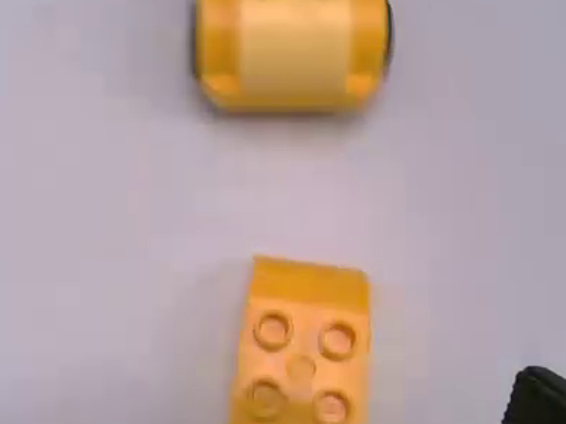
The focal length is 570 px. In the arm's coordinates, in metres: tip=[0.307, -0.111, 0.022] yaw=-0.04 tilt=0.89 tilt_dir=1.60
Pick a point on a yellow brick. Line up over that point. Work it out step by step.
Yellow brick: pixel (296, 388)
Spot straight below the gripper: (249, 415)
Gap right in the image ≈ 0.011 m
Gap up in the image ≈ 0.005 m
Image right, in the arm's axes = (cos(yaw), sin(yaw)) = (cos(-0.04), sin(-0.04)) = (0.999, -0.040)
Image up, in the arm's axes = (-sin(yaw), cos(yaw)) = (0.040, 0.999)
Move = gap right · image right + gap up · image up = 0.011 · (0.999, -0.040) + 0.005 · (0.040, 0.999) = (0.011, 0.005) m
Goal = tip + move = (0.307, -0.111) + (0.011, 0.005) = (0.318, -0.106) m
Distance to move = √(0.011² + 0.005²) = 0.012 m
Lined up already (within 0.02 m)? 0.012 < 0.02, so yes
